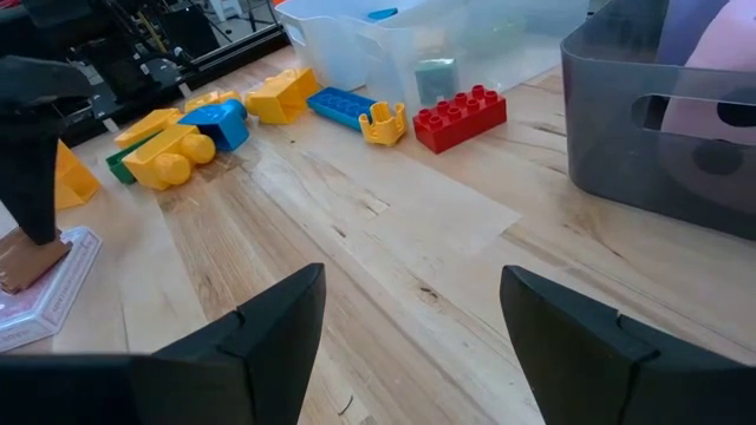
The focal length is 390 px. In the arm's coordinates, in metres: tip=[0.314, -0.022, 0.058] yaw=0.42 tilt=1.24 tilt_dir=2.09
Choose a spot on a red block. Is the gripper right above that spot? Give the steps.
Red block: at (460, 116)
Going straight down, the gripper lands at: (454, 396)
Offset right in the picture: about 0.035 m
Offset up in the picture: about 0.189 m
Picture right, in the arm's axes = (cos(yaw), sin(yaw)) = (cos(0.42), sin(0.42)) = (0.913, 0.408)
Picture up, in the arm's axes = (-sin(yaw), cos(yaw)) = (-0.408, 0.913)
Move = offset right * picture right + offset up * picture up = 0.035 * (0.913, 0.408) + 0.189 * (-0.408, 0.913) = (-0.045, 0.187) m
Target = tip + move = (0.314, -0.022) + (-0.045, 0.187) = (0.269, 0.165) m
Length of the move = sqrt((-0.045)^2 + 0.187^2) = 0.192 m
Lined up (within 0.02 m)? 0.192 >= 0.02, so no
